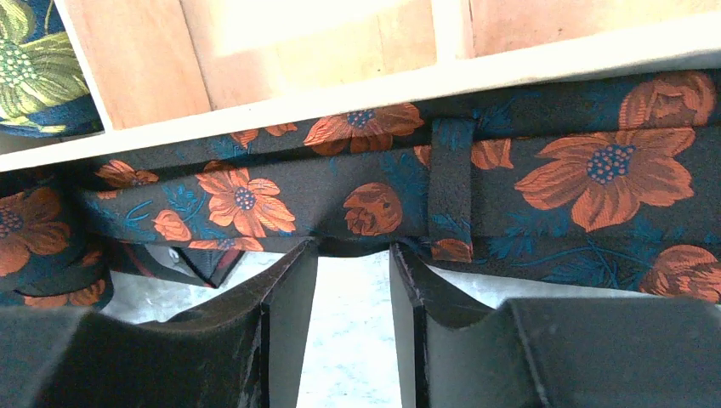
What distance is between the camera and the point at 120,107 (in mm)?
121

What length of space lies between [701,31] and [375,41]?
0.289 ft

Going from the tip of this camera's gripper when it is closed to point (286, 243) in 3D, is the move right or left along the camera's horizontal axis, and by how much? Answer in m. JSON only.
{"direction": "left", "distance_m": 0.029}

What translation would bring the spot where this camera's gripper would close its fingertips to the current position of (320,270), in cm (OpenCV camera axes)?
(-1.6, 1.3, 2.2)

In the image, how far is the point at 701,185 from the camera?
0.099 metres

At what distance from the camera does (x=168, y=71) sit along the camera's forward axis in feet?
0.458

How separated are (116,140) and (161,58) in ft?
0.130

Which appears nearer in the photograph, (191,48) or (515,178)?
(515,178)

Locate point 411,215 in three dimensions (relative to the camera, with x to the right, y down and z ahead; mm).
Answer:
(15, 5, 128)

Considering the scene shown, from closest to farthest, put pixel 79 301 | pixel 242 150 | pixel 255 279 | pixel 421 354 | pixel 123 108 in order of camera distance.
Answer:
pixel 421 354 → pixel 255 279 → pixel 123 108 → pixel 242 150 → pixel 79 301

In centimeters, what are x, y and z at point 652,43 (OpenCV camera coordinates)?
(5.0, -2.8, 6.4)

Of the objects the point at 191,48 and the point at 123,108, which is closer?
the point at 123,108

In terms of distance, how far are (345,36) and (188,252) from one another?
0.133 meters

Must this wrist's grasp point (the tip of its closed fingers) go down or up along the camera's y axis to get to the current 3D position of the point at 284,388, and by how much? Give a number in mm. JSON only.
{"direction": "down", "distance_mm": 30}

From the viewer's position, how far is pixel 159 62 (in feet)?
0.447

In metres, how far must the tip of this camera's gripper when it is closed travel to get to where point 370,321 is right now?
0.044

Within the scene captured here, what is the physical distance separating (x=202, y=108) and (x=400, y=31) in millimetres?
88

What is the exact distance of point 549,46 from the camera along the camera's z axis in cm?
7.0

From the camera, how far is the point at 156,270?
0.204 meters

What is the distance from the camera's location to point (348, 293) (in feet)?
0.559

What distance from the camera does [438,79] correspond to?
7.8cm

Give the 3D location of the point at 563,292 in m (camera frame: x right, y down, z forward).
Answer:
(0.072, 0.033, 0.135)

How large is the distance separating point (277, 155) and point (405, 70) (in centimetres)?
5.8

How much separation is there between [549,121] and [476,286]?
6.9cm

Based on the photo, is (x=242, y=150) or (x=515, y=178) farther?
(x=242, y=150)

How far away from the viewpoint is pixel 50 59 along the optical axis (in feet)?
0.381

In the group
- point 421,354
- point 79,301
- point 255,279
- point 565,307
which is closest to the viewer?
point 565,307
